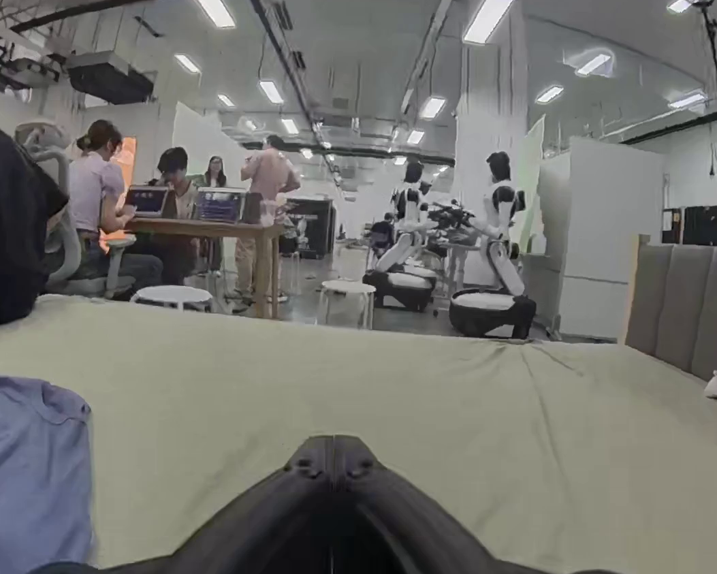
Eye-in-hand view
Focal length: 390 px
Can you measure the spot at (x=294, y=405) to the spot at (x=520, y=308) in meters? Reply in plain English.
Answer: About 2.73 meters.
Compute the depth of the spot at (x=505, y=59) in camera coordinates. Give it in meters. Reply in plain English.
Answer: I'd estimate 5.43 meters.
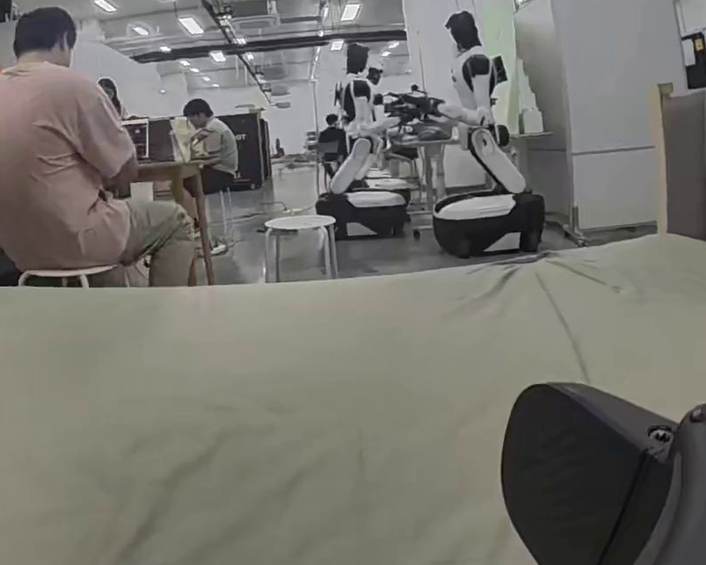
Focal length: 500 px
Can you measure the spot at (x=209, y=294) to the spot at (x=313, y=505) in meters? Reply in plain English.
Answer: About 0.69 meters.
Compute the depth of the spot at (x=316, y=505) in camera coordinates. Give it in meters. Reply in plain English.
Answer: I'd estimate 0.41 meters.
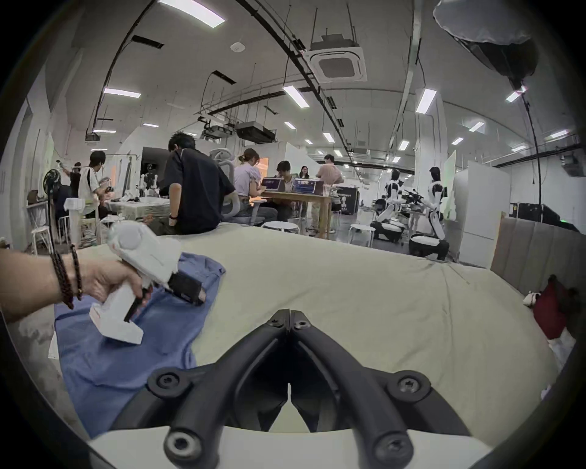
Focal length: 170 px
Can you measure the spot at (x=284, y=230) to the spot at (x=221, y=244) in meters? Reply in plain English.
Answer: About 0.74 meters.
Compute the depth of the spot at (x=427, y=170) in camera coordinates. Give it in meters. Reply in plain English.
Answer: I'd estimate 4.21 meters.
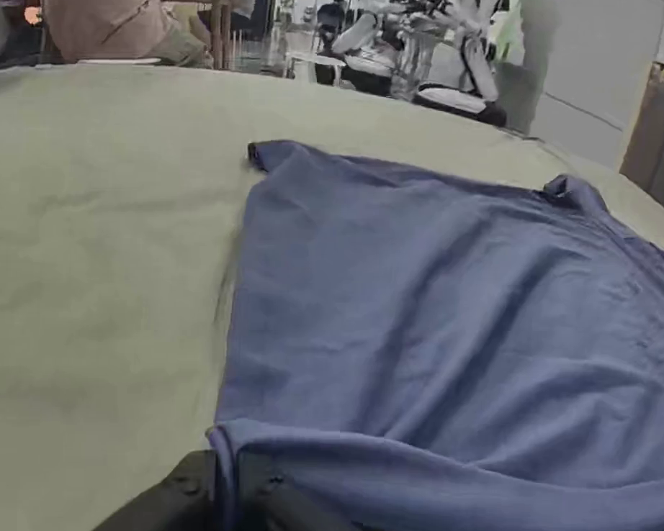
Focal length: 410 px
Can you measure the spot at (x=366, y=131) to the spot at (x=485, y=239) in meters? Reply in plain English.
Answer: About 0.34 meters.
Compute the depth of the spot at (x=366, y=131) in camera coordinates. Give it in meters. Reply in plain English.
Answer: I'd estimate 0.64 meters.
